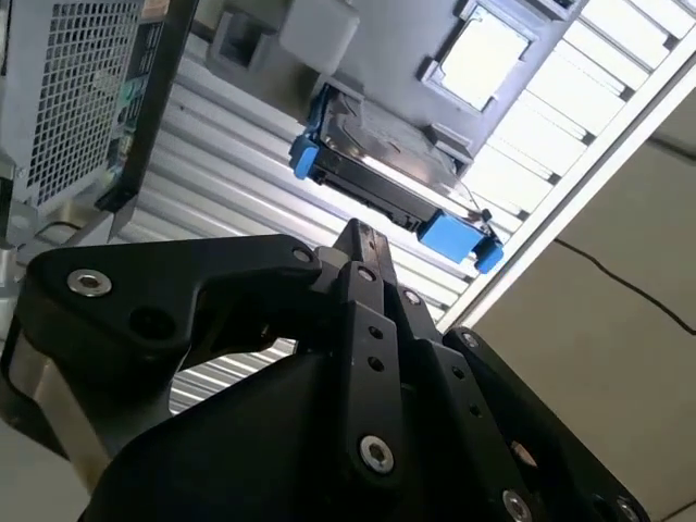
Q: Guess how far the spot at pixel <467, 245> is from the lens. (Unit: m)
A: 0.220 m
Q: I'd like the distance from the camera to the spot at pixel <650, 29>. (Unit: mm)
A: 305 mm
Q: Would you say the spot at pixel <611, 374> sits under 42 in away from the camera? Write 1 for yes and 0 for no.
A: 0
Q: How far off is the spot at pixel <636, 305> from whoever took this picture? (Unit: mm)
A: 1432 mm
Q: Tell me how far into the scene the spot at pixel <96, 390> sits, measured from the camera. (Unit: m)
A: 0.067 m
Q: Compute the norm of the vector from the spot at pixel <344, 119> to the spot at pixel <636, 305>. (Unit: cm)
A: 156.1 cm
